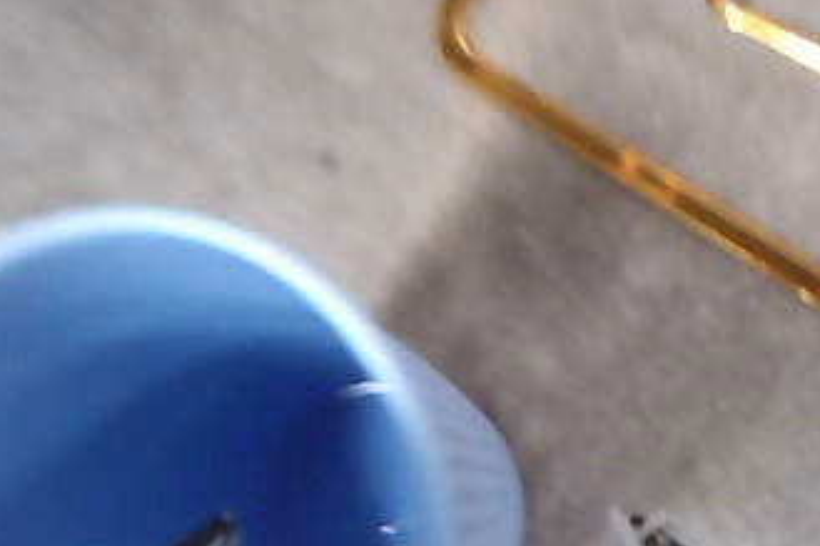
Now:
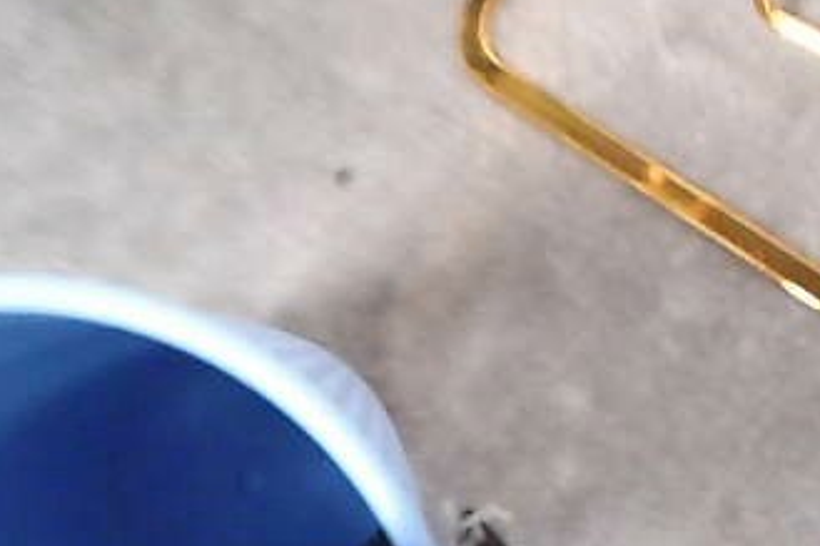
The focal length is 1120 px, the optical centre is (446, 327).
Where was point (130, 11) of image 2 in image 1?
[132, 12]
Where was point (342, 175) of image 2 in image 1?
[328, 161]
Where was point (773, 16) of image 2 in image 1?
[722, 8]
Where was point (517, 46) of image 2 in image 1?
[490, 41]
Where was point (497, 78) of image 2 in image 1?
[472, 70]
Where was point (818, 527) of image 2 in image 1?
[769, 475]
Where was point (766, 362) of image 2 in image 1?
[720, 325]
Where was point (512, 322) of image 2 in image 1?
[486, 293]
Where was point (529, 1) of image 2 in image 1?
out of view
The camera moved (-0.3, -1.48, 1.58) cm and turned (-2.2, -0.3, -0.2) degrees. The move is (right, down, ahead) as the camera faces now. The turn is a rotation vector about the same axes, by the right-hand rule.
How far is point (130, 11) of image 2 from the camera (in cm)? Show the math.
Same point in image 1: (132, 12)
Lens distortion: small
Without the rotation = (132, 12) rotated by (2.2, 0.3, 0.2) degrees = (136, -36)
Parallax in y = -36 − 11 = -47 px
Pixels from centre = -36 − 327 = -363 px
Depth = (focal length × move down − pixels from centre × move ahead) / parallax = (1120 × (-1.48) − (-363) × 1.58) / (-47) = (-1657.6 − (-573.54)) / (-47) = -1084.06 / (-47) = 23.1 cm
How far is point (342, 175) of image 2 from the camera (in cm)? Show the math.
Same point in image 1: (328, 161)
Lens distortion: small
Without the rotation = (328, 161) rotated by (2.2, 0.3, 0.2) degrees = (334, 116)
Parallax in y = 116 − 175 = -59 px
Pixels from centre = 116 − 327 = -211 px
Depth = (focal length × move down − pixels from centre × move ahead) / parallax = (1120 × (-1.48) − (-211) × 1.58) / (-59) = (-1657.6 − (-333.38)) / (-59) = -1324.22 / (-59) = 22.4 cm
